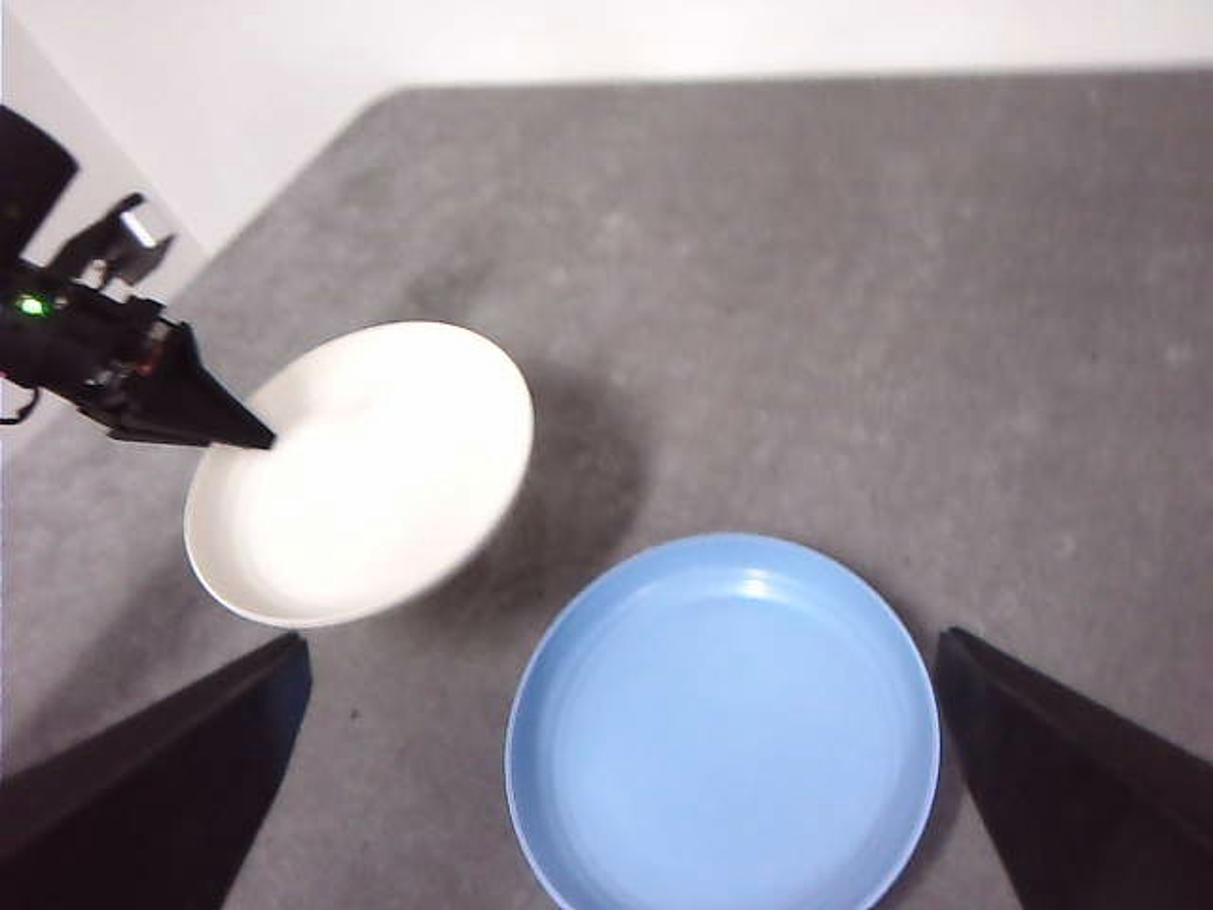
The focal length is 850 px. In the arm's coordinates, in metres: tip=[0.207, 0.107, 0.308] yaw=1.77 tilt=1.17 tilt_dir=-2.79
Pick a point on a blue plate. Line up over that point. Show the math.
Blue plate: pixel (721, 728)
Going straight down, the gripper lands: below the picture
Gap right in the picture ≈ -0.046 m
Gap up in the picture ≈ 0.126 m
Picture right, in the arm's axes = (cos(yaw), sin(yaw)) = (cos(1.77), sin(1.77)) = (-0.198, 0.980)
Picture up, in the arm's axes = (-sin(yaw), cos(yaw)) = (-0.980, -0.198)
Move = gap right · picture right + gap up · picture up = -0.046 · (-0.198, 0.980) + 0.126 · (-0.980, -0.198) = (-0.114, -0.070) m
New position = tip + move = (0.207, 0.107) + (-0.114, -0.070) = (0.093, 0.037) m
Distance to move = √((-0.114)² + (-0.070)²) = 0.134 m
Lined up to begin with (within 0.02 m)? 0.134 ≥ 0.02, so no
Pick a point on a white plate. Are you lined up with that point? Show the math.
White plate: pixel (362, 476)
Going straight down, the gripper lands: below the picture
Gap right in the picture ≈ -0.225 m
Gap up in the picture ≈ 0.269 m
Picture right, in the arm's axes = (cos(yaw), sin(yaw)) = (cos(1.77), sin(1.77)) = (-0.198, 0.980)
Picture up, in the arm's axes = (-sin(yaw), cos(yaw)) = (-0.980, -0.198)
Move = gap right · picture right + gap up · picture up = -0.225 · (-0.198, 0.980) + 0.269 · (-0.980, -0.198) = (-0.219, -0.274) m
New position = tip + move = (0.207, 0.107) + (-0.219, -0.274) = (-0.012, -0.167) m
Distance to move = √((-0.219)² + (-0.274)²) = 0.351 m
Lined up (within 0.02 m)? 0.351 ≥ 0.02, so no
